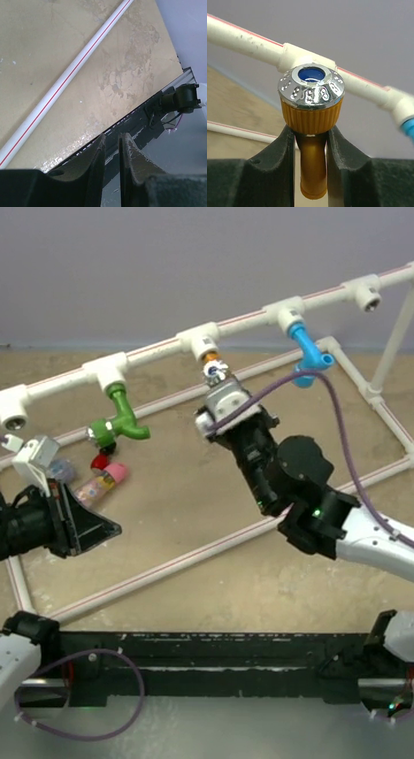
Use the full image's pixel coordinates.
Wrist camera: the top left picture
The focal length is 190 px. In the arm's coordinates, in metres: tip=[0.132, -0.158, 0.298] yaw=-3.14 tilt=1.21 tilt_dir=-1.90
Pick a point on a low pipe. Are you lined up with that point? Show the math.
Low pipe: pixel (65, 80)
Where the gripper would land if it went straight down: (23, 145)
Error right in the picture ≈ 0.067 m
Error up in the picture ≈ 0.151 m
Picture right, in the arm's axes = (cos(yaw), sin(yaw)) = (cos(-3.14), sin(-3.14)) = (-1.000, -0.002)
Picture up, in the arm's axes = (-sin(yaw), cos(yaw)) = (0.002, -1.000)
Move = error right × picture right + error up × picture up = 0.067 × (-1.000, -0.002) + 0.151 × (0.002, -1.000) = (-0.067, -0.151) m
Goal = tip + move = (0.132, -0.158) + (-0.067, -0.151) = (0.065, -0.309) m
Distance to move = √((-0.067)² + (-0.151)²) = 0.165 m
Lined up (within 0.02 m)? 0.165 ≥ 0.02, so no
